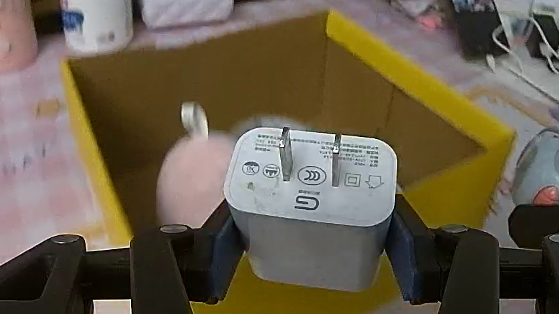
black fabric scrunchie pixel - Can't see any black fabric scrunchie.
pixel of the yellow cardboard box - (451, 97)
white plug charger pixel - (313, 207)
